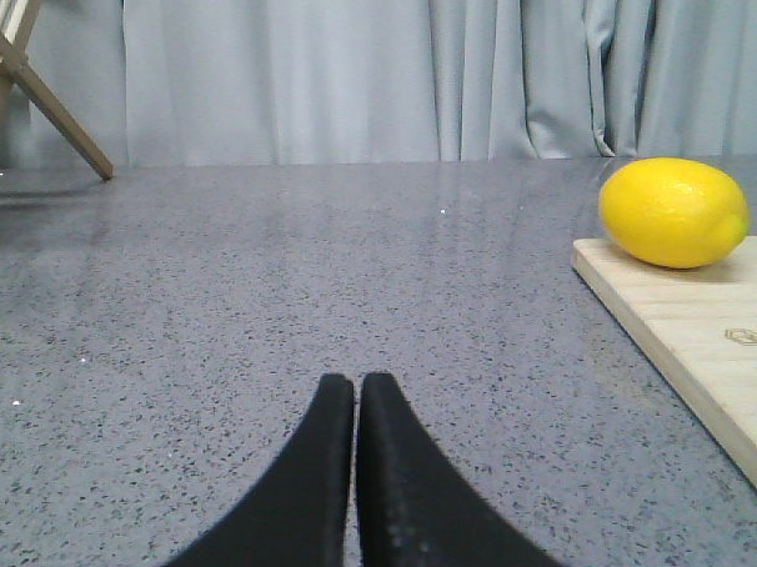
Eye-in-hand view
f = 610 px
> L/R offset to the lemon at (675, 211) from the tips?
0.179 m to the right.
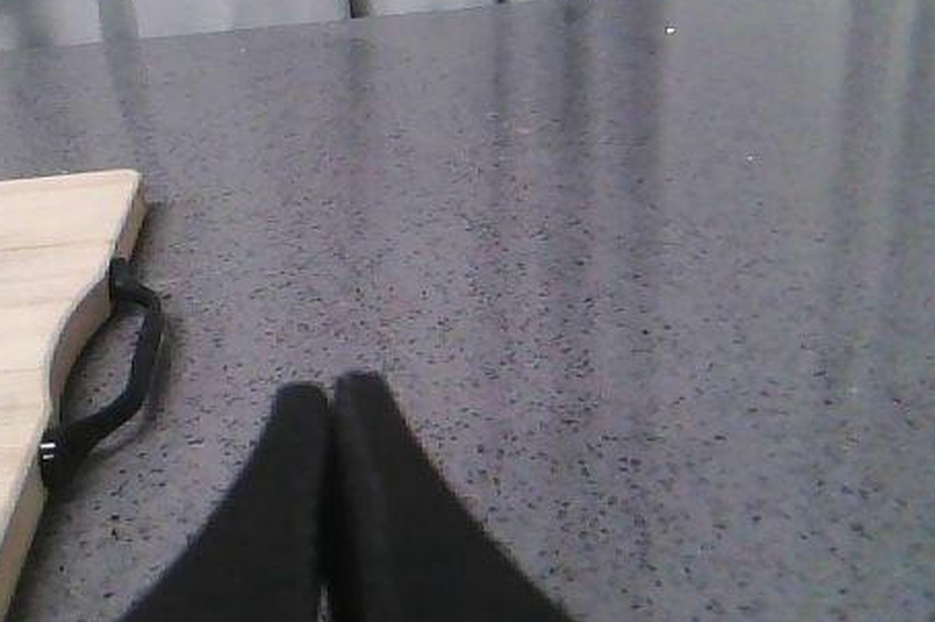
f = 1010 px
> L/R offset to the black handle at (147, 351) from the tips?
0.057 m to the left.
